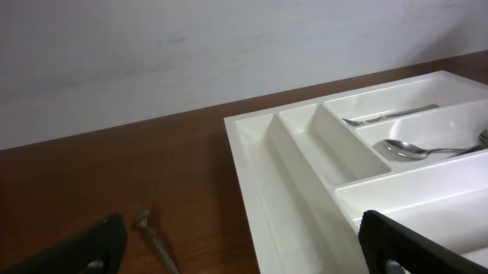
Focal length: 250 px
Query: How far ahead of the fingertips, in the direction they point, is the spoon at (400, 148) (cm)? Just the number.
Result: 25.0
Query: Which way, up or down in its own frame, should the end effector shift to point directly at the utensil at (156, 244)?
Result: down
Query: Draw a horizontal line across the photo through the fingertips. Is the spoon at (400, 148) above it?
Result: yes
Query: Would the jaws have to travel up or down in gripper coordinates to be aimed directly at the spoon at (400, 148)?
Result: down
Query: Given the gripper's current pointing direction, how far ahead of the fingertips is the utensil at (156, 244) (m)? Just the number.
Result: 0.134
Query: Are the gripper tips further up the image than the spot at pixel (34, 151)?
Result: no
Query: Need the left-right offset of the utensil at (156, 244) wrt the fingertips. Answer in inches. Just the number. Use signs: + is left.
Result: 4.1
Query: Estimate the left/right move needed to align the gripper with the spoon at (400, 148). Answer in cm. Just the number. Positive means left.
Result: -23.1
